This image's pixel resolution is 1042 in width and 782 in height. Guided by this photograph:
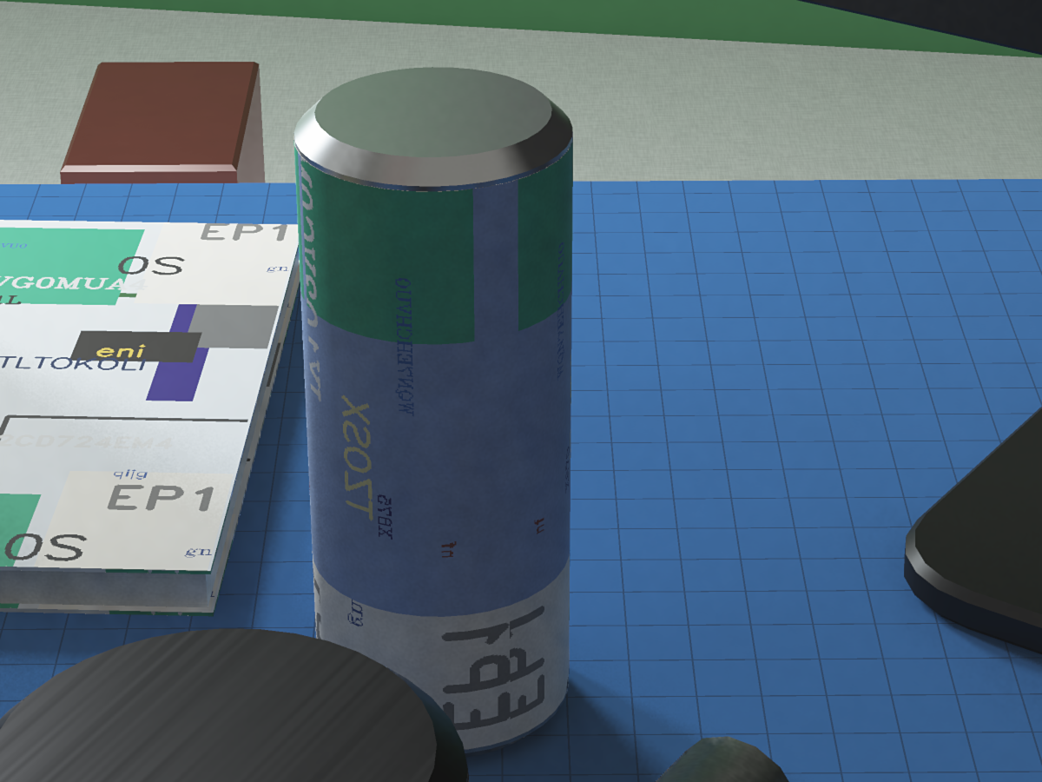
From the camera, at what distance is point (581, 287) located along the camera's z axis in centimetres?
75.0

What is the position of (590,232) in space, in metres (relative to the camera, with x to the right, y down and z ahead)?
(0.020, -0.046, 0.782)

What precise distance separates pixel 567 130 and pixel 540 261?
26 millimetres

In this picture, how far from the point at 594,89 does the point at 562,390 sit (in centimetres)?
279.5

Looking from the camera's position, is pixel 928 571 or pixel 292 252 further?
pixel 292 252

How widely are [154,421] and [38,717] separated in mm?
303

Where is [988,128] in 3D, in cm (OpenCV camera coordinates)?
(55.3, -31.1, 318.9)

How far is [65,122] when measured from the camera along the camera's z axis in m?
3.211

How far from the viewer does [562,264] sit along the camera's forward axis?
515 mm

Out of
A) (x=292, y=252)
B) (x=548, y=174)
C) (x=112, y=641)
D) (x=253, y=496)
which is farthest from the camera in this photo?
(x=292, y=252)

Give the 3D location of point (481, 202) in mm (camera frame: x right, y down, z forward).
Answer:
(-7, -35, 493)

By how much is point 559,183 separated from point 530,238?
1.2 cm

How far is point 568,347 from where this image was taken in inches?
20.79

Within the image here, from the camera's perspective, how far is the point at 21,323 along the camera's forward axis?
70.4cm

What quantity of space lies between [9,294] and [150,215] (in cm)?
8.3

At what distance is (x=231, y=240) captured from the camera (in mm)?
749

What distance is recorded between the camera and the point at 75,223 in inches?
29.88

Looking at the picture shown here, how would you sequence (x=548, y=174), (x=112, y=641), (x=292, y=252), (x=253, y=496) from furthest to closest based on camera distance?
(x=292, y=252), (x=253, y=496), (x=112, y=641), (x=548, y=174)

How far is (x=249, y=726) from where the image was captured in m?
0.355

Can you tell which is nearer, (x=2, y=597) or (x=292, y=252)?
(x=2, y=597)

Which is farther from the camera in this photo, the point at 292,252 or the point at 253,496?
the point at 292,252

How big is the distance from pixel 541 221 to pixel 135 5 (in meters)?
3.128

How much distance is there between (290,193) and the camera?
80.7cm
